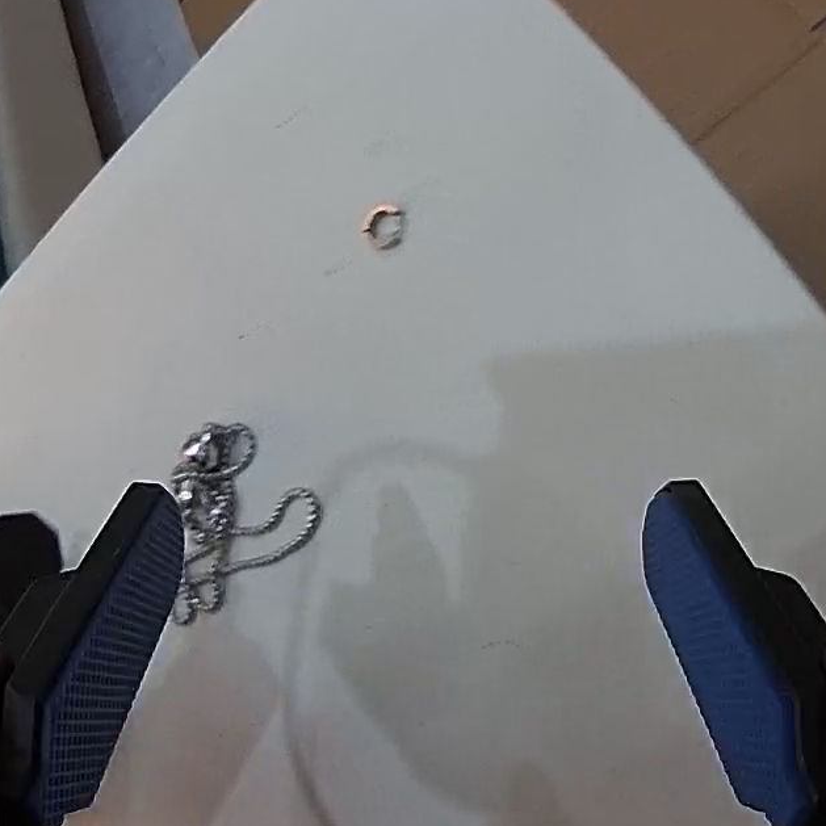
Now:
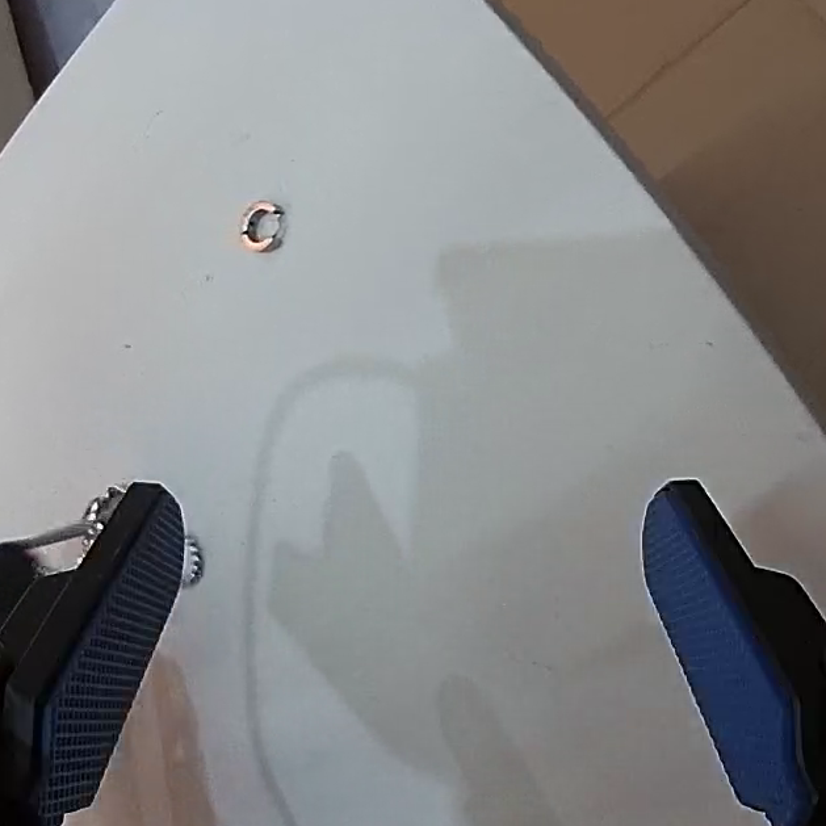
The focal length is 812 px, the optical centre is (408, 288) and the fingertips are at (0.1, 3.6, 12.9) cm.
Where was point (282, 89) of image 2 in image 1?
[404, 108]
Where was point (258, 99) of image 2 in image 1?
[380, 115]
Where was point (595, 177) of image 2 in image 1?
[695, 192]
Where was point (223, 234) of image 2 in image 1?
[345, 231]
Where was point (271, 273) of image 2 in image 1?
[393, 270]
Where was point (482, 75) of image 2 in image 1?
[589, 105]
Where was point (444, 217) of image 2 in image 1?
[557, 224]
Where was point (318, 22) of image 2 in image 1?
[437, 51]
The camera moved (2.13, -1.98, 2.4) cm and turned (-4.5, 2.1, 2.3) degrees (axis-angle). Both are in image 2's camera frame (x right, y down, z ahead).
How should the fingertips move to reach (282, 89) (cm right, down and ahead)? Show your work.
In image 1: (404, 108)
Lens distortion: small
With the camera's turn undone = (404, 108) rotated by (4.5, -2.1, -2.3) degrees = (365, 40)
Shift in x = 365 − 282 = 83 px
Pixels from centre = 365 − 408 = -43 px
Depth = (focal length × move right − pixels from centre × move ahead) / shift = (812 × 2.13 − (-43) × 2.4) / 83 = (1729.56 − (-103.2)) / 83 = 1832.76 / 83 = 22.1 cm
Right of the camera = (x − centre x) × depth / focal length = (282 − 408) × 22.1 / 812 = -3.4 cm
Down from the camera = (y − centre y) × depth / focal length = (89 − 288) × 22.1 / 812 = -5.4 cm
Offset = (right, down, depth) − fingertips = (-3.4, -5.4, 22.1) − (0.1, 3.6, 12.9) = (-3.5, -9.0, 9.2) cm
Would the fingertips close on that exact spot? no
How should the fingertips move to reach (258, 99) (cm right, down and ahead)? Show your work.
In image 1: (380, 115)
Lens distortion: small
With the camera's turn undone = (380, 115) rotated by (4.5, -2.1, -2.3) degrees = (341, 49)
Shift in x = 341 − 258 = 83 px
Pixels from centre = 341 − 408 = -67 px
Depth = (focal length × move right − pixels from centre × move ahead) / shift = (812 × 2.13 − (-67) × 2.4) / 83 = (1729.56 − (-160.8)) / 83 = 1890.36 / 83 = 22.8 cm
Right of the camera ≈ -4.3 cm
Down from the camera ≈ -5.5 cm
Offset = (right, down, depth) − fingertips = (-4.3, -5.5, 22.8) − (0.1, 3.6, 12.9) = (-4.4, -9.1, 9.9) cm
Would the fingertips close on that exact spot? no
